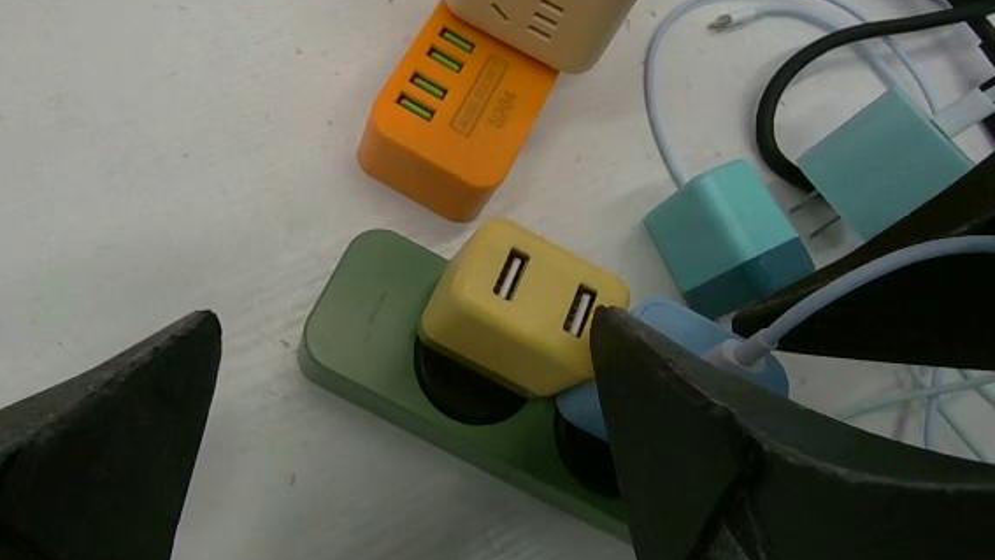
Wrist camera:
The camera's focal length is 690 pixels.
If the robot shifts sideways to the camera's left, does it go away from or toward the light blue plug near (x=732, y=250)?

away from

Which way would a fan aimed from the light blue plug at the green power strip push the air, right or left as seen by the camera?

left

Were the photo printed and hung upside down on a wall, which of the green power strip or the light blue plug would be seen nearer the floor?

the light blue plug

